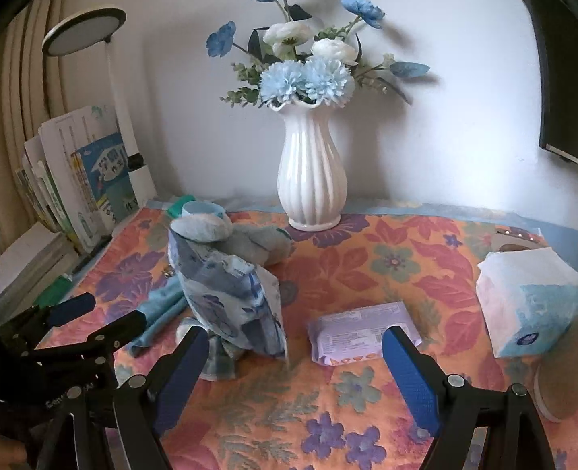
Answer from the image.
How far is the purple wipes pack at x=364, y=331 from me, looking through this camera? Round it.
0.17 metres

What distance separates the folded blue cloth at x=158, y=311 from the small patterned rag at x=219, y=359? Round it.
0.10 metres

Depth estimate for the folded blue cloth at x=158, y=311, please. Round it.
0.22 metres

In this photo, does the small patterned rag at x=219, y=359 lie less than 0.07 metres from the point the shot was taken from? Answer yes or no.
No

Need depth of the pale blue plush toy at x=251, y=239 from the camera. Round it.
0.22 metres

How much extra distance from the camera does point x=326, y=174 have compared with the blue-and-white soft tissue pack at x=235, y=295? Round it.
0.14 metres

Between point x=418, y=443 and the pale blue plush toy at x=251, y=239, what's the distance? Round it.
0.21 metres

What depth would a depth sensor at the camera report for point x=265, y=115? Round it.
0.39 metres

